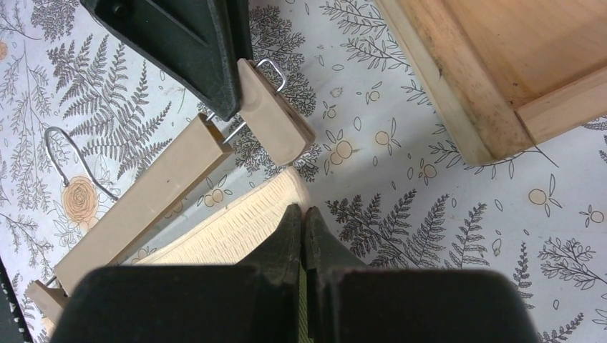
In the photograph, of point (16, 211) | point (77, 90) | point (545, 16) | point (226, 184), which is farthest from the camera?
point (16, 211)

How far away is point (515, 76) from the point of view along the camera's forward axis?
16.3cm

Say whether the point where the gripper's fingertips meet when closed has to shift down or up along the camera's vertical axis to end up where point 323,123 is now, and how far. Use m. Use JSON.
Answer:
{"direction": "up", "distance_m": 0.050}

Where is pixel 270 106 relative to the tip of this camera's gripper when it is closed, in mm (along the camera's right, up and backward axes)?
(-17, 51, -2)

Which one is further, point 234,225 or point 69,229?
point 69,229

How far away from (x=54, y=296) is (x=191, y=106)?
175mm

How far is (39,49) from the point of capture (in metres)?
0.278

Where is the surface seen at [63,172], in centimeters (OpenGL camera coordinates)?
(-21.1, 0.2, -26.7)

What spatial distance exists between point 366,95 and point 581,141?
115 mm

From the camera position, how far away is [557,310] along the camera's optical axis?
0.531 ft

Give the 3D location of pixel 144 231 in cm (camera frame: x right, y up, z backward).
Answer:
(-10.6, -3.7, -20.4)

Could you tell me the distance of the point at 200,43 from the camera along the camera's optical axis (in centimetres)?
14.8

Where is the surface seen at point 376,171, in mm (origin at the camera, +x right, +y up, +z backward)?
(43, 2, -190)

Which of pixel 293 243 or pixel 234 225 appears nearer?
pixel 293 243

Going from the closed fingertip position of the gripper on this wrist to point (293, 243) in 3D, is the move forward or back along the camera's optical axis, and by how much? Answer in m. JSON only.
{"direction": "back", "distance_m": 0.054}

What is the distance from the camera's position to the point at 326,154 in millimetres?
199

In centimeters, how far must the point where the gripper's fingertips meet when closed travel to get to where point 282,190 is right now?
1.5

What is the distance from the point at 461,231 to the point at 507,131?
0.074 metres

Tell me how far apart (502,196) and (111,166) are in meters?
0.281

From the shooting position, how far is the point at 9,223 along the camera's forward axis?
286 millimetres

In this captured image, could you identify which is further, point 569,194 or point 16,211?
point 16,211

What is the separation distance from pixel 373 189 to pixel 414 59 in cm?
7.7

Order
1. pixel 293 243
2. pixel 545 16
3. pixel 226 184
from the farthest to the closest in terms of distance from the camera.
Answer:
pixel 226 184 > pixel 545 16 > pixel 293 243

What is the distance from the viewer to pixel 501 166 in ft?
0.558

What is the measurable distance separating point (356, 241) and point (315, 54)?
0.123m

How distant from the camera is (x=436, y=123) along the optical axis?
0.591ft

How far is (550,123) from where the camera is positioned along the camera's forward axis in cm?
11.8
